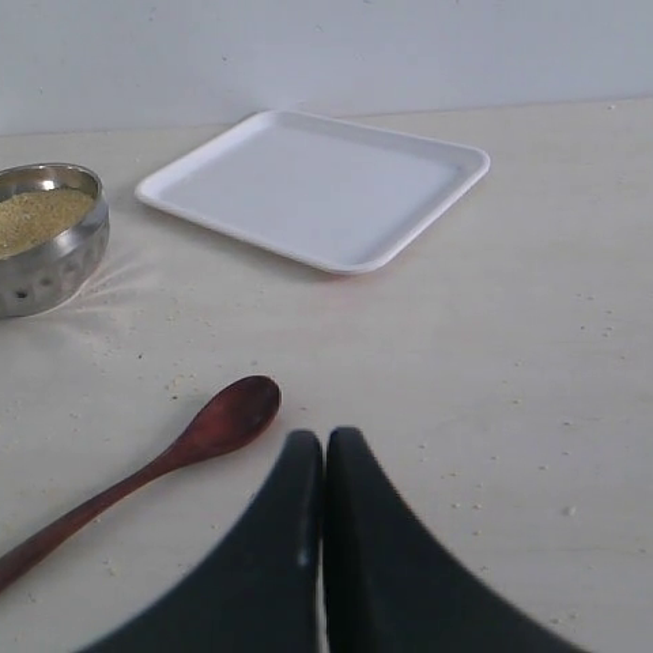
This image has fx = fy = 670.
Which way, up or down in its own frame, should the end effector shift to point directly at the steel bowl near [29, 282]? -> Down.
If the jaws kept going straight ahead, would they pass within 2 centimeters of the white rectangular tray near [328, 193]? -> No.
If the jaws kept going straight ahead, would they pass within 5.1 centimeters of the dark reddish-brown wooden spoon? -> No.
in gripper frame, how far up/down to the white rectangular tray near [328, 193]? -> 4.0 centimeters down.
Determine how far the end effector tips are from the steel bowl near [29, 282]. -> Around 36.3 centimeters.
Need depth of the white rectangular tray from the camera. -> Around 55.0 centimeters.
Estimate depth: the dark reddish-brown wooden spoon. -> Around 36.5 centimeters.
